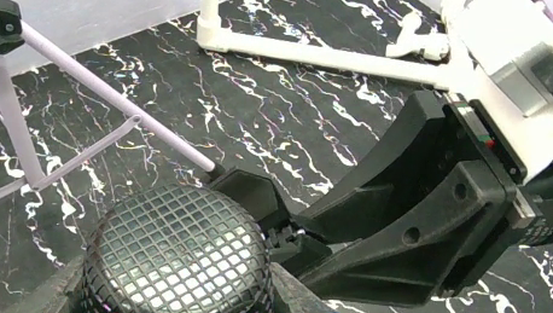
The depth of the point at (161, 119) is 69 centimetres.
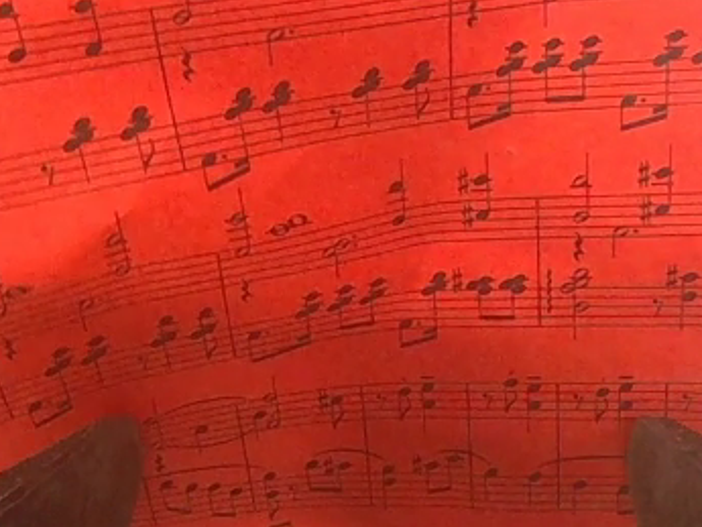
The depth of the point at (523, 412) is 15 centimetres.
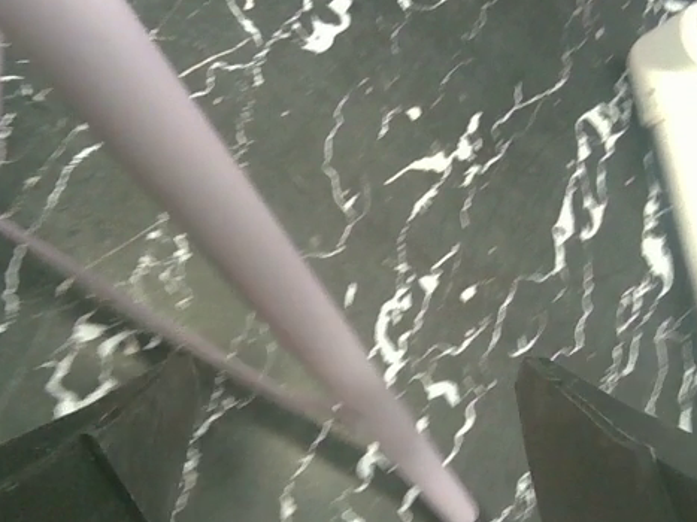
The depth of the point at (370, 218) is 30 centimetres.
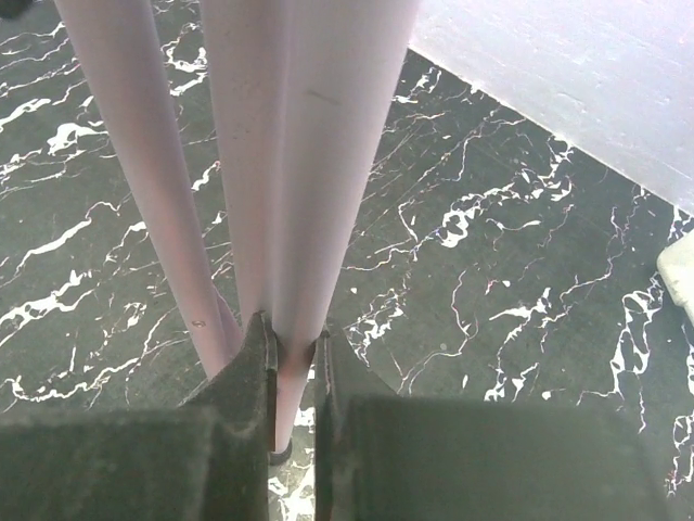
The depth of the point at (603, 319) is 39 centimetres.
